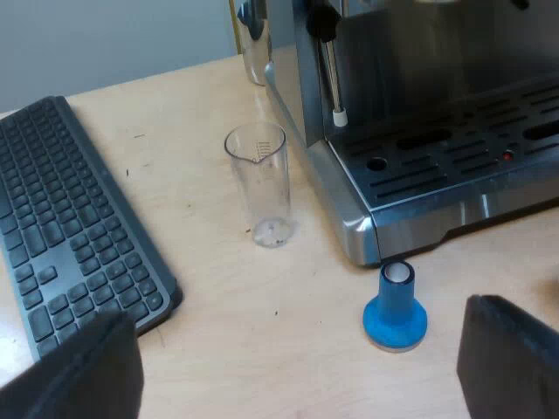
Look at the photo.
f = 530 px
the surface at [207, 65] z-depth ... 30.1 inches
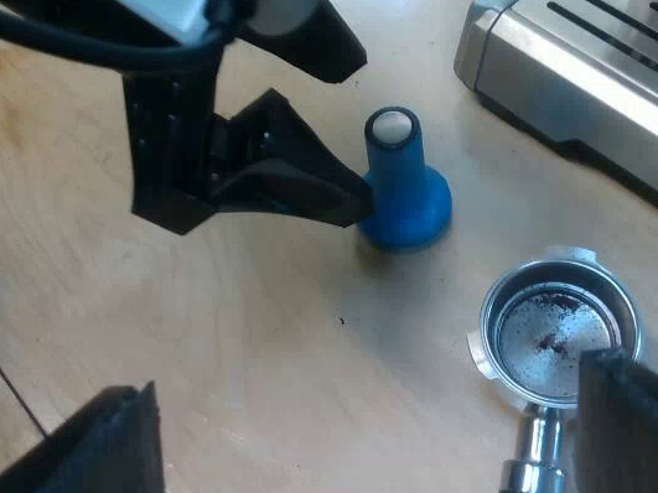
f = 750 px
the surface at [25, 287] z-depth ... 15.9 inches
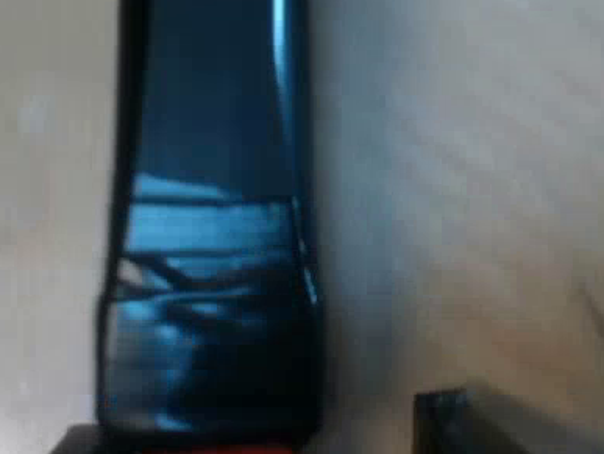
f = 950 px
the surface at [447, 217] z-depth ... 5.3 inches
